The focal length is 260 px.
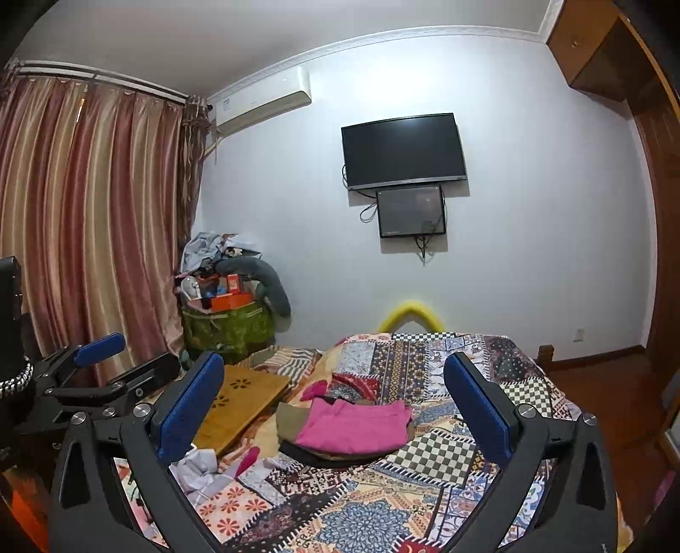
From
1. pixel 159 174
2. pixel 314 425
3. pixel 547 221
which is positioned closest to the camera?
pixel 314 425

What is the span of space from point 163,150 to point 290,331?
1.856 metres

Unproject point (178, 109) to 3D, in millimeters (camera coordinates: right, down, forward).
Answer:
(-1392, -1565, 1695)

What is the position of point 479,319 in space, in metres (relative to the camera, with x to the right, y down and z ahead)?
(0.928, 0.236, 1.468)

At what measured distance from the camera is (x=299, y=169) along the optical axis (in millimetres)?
1735

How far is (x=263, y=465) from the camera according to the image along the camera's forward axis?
0.466m

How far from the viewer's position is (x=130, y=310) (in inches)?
52.15

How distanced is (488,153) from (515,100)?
499mm

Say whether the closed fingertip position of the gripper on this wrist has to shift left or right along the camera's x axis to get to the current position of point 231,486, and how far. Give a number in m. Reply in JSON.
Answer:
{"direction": "left", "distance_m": 0.217}

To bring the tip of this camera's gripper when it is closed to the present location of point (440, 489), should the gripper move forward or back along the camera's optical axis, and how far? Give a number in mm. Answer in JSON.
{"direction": "forward", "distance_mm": 200}

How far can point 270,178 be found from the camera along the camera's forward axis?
1830 millimetres

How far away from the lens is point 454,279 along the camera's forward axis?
1.491 m

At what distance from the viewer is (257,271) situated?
5.766 ft

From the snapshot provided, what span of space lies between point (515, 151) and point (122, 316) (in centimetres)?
266.0

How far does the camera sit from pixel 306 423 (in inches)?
22.86

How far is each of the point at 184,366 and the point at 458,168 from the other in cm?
216.4

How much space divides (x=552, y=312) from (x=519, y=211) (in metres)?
0.698

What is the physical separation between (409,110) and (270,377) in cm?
170.2

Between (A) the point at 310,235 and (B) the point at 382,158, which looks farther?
(A) the point at 310,235

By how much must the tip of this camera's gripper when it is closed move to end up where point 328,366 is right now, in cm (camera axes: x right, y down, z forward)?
(-1.5, 26.5, 77.3)

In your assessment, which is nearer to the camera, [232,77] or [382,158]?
[382,158]

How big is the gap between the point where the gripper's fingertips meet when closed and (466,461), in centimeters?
47.3

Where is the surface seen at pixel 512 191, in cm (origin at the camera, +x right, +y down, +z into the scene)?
(109.5, -54.7, 125.3)

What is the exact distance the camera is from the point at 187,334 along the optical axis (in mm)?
1719

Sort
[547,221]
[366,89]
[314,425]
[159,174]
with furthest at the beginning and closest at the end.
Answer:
[159,174]
[366,89]
[547,221]
[314,425]

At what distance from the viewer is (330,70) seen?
149.6 centimetres
